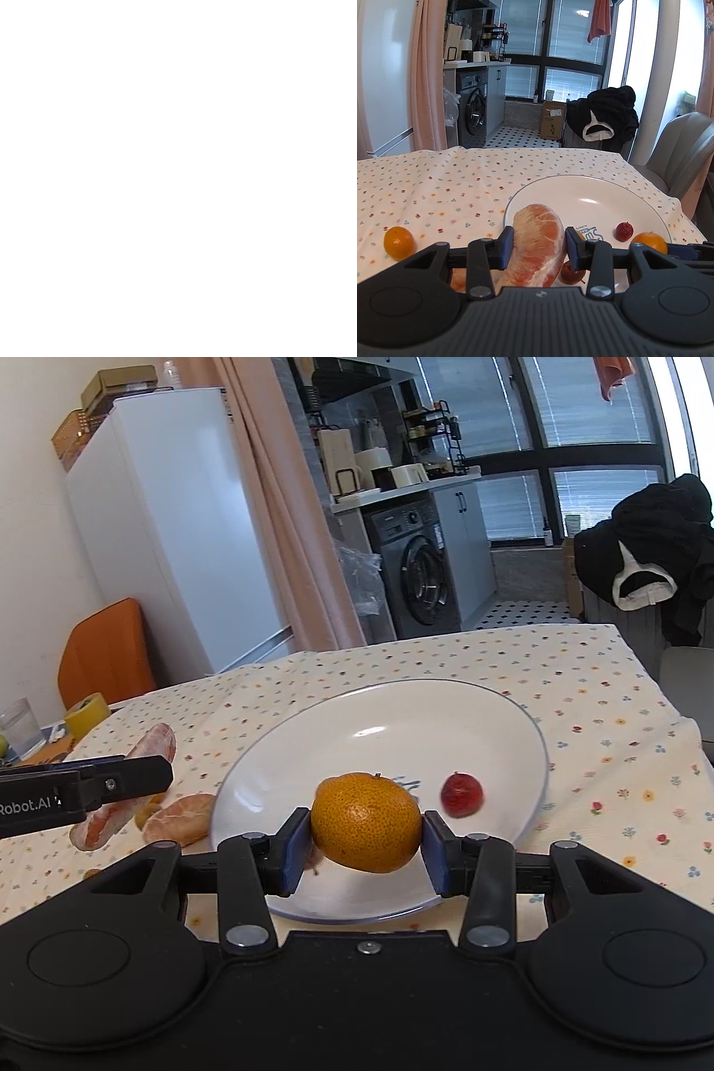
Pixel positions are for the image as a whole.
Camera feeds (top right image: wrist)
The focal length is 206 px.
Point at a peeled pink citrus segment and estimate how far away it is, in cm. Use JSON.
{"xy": [537, 233], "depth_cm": 12.8}
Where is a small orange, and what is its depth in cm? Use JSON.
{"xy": [398, 242], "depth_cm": 17.7}
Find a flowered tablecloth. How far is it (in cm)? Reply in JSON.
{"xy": [432, 186], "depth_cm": 30.6}
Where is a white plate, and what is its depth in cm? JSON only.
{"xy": [587, 197], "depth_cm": 29.8}
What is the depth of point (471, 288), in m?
0.060
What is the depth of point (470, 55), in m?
1.556
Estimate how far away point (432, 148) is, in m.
1.083
